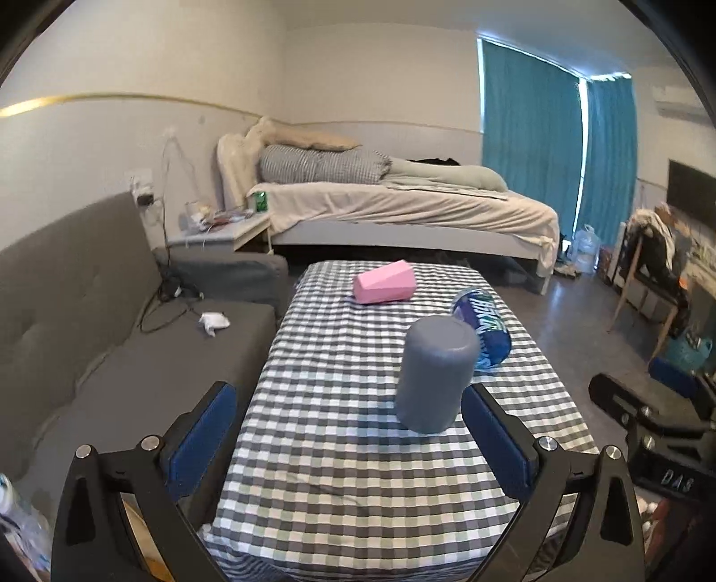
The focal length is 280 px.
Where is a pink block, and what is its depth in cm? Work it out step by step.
Pixel: (391, 281)
Endpoints: (380, 267), (387, 300)
Size in pixels = √((387 - 380)² + (300 - 267)²) = 34 px
Physical size ≈ 5.8 cm
Distance = focal length × physical size / size in pixels = 280 × 5.8 / 34 = 47.8 cm
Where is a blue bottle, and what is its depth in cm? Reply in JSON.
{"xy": [473, 305], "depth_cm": 33.6}
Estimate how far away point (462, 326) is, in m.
0.23
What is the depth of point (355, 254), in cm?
177.5
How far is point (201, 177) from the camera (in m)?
1.25
